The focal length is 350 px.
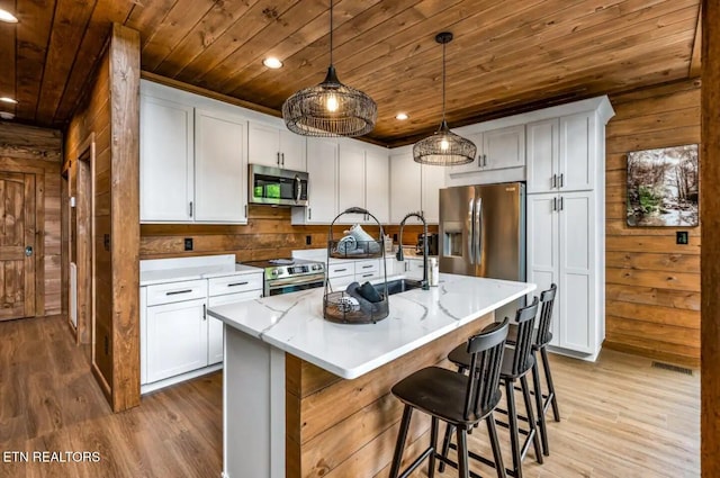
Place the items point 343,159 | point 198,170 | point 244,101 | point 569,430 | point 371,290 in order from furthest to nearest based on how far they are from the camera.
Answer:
point 343,159 > point 244,101 > point 198,170 > point 569,430 > point 371,290

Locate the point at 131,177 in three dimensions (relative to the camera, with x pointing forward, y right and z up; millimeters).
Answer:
(2408, -1553, 420)

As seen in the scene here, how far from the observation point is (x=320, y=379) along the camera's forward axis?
135 cm

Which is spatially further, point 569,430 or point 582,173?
point 582,173

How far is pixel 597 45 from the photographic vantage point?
8.30 ft

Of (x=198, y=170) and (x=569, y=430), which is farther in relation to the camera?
(x=198, y=170)

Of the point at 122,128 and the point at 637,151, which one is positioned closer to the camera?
the point at 122,128

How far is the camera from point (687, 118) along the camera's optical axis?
10.4ft

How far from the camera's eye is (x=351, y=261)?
14.0ft

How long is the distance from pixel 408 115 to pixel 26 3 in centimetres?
330

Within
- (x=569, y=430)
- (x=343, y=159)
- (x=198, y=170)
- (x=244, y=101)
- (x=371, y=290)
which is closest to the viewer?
(x=371, y=290)

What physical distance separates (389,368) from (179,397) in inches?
71.5

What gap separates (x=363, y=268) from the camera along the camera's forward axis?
441 cm

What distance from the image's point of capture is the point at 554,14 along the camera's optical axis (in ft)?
7.09

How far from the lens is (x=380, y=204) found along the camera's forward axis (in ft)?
16.3

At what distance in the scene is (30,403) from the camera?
100.0 inches

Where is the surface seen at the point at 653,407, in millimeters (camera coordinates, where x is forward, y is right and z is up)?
(2500, 2064, -1189)

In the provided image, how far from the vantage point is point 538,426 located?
7.00 ft

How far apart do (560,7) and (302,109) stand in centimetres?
166

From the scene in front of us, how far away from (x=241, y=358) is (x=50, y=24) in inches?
98.8

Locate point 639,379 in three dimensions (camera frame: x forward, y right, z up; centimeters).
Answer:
(295, 232, -117)

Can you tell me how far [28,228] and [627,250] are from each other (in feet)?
23.4

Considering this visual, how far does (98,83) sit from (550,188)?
13.3 feet
